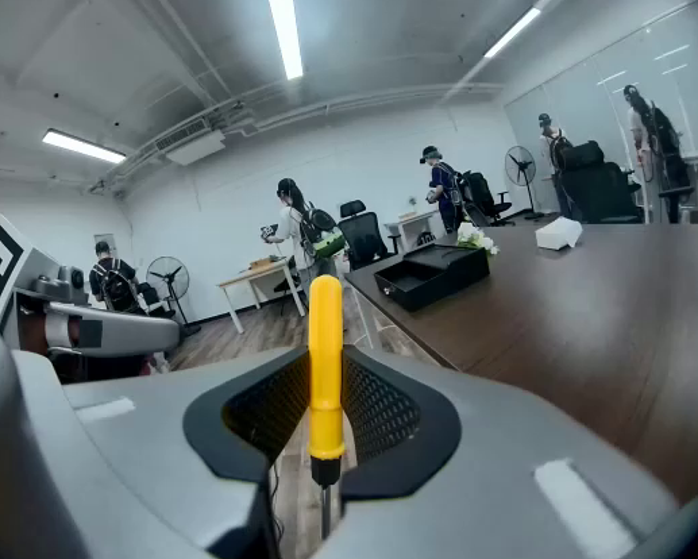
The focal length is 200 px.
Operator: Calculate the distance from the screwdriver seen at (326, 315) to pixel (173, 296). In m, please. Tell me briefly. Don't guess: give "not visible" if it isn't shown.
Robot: Straight line: 4.22 m.
